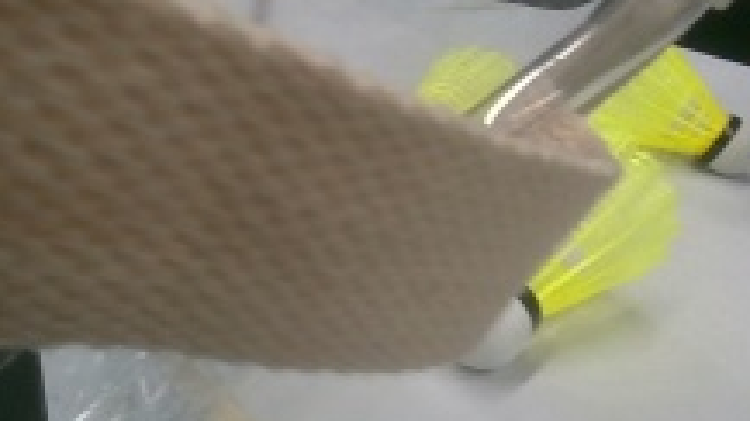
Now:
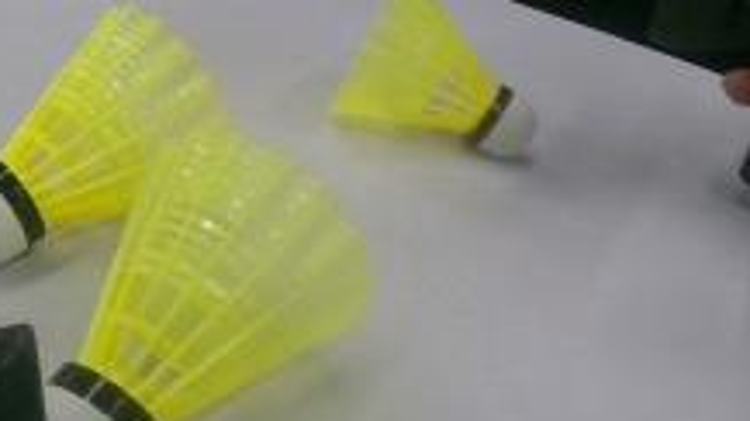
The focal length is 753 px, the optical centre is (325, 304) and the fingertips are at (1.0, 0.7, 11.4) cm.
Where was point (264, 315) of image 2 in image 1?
[615, 238]
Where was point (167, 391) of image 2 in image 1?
[553, 283]
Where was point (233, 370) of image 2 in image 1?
[587, 281]
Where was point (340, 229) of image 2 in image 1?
[662, 189]
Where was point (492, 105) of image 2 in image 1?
[724, 129]
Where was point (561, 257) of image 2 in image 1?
out of view
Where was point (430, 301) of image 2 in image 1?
[690, 271]
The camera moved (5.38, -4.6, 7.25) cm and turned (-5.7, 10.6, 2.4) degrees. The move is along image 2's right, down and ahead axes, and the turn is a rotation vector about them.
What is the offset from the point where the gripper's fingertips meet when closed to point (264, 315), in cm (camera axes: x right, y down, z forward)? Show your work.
In image 1: (615, 238)
Lens distortion: small
Without the rotation = (615, 238) rotated by (5.7, -10.6, -2.4) degrees = (463, 158)
Parallax in x = 463 − 264 = 199 px
Pixels from centre = 463 − 325 = 138 px
Depth = (focal length × move right − pixels from centre × move ahead) ÷ parallax = (753 × 5.38 − 138 × 7.25) ÷ 199 = (4051.14 − 1000.5) ÷ 199 = 3050.64 ÷ 199 = 15.3 cm
Right of the camera = (x − centre x) × depth ÷ focal length = (264 − 325) × 15.3 ÷ 753 = -1.2 cm
Down from the camera = (y − centre y) × depth ÷ focal length = (315 − 304) × 15.3 ÷ 753 = 0.2 cm
Offset = (right, down, depth) − fingertips = (-1.2, 0.2, 15.3) − (1.0, 0.7, 11.4) = (-2.2, -0.5, 3.9) cm
Between the fingers? no
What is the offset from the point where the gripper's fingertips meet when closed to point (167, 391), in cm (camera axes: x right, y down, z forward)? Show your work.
In image 1: (553, 283)
Lens distortion: small
Without the rotation = (553, 283) rotated by (5.7, -10.6, -2.4) degrees = (406, 203)
Parallax in x = 406 − 167 = 239 px
Pixels from centre = 406 − 325 = 81 px
Depth = (focal length × move right − pixels from centre × move ahead) ÷ parallax = (753 × 5.38 − 81 × 7.25) ÷ 239 = (4051.14 − 587.25) ÷ 239 = 3463.89 ÷ 239 = 14.5 cm
Right of the camera = (x − centre x) × depth ÷ focal length = (167 − 325) × 14.5 ÷ 753 = -3.0 cm
Down from the camera = (y − centre y) × depth ÷ focal length = (391 − 304) × 14.5 ÷ 753 = 1.7 cm
Offset = (right, down, depth) − fingertips = (-3.0, 1.7, 14.5) − (1.0, 0.7, 11.4) = (-4.0, 1.0, 3.1) cm
Between the fingers? no
